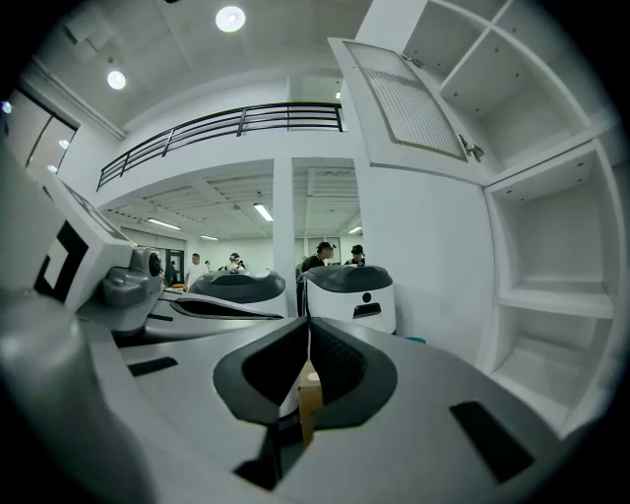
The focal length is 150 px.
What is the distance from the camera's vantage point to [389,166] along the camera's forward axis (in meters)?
0.205

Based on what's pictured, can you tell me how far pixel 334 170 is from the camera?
7.609 ft

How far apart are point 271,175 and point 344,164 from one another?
126.6 centimetres

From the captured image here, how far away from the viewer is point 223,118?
71.79 inches

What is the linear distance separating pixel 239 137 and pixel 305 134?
0.892 meters

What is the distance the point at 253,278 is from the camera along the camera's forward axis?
0.668m

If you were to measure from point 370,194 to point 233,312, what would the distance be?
1503mm

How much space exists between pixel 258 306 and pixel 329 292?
35.8cm

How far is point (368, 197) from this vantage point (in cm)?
139.4

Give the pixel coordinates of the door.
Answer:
[405,99]

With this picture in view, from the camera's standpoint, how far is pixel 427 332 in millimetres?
626

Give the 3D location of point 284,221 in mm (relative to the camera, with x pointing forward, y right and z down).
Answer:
(1560, -294, -265)

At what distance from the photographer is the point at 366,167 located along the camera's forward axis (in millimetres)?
1364

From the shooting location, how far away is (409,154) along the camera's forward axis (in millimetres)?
205

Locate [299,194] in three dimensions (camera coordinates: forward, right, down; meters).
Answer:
(3.052, -0.272, -1.110)

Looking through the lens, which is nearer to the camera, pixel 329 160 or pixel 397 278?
pixel 397 278

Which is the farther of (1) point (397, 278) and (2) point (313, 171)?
(2) point (313, 171)
